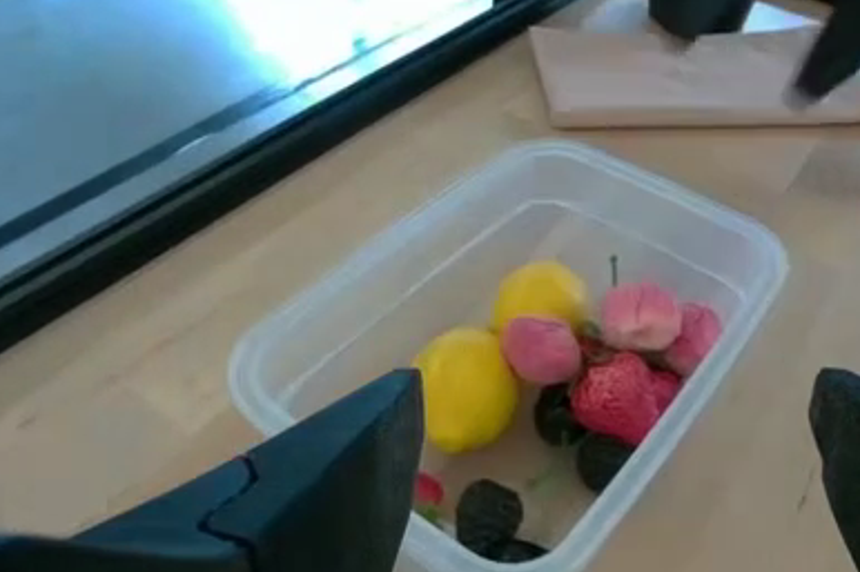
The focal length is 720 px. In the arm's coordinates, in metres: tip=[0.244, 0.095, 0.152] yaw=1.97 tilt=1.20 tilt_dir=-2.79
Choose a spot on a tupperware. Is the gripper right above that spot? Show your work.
Tupperware: pixel (268, 386)
Where the gripper would land: below the picture
Gap right in the picture ≈ -0.084 m
Gap up in the picture ≈ 0.073 m
Picture right, in the arm's axes = (cos(yaw), sin(yaw)) = (cos(1.97), sin(1.97)) = (-0.389, 0.921)
Picture up, in the arm's axes = (-sin(yaw), cos(yaw)) = (-0.921, -0.389)
Move = gap right × picture right + gap up × picture up = -0.084 × (-0.389, 0.921) + 0.073 × (-0.921, -0.389) = (-0.035, -0.106) m
Goal = tip + move = (0.244, 0.095) + (-0.035, -0.106) = (0.209, -0.011) m
Length of the move = √((-0.035)² + (-0.106)²) = 0.112 m
Lined up (within 0.02 m)? 0.112 ≥ 0.02, so no
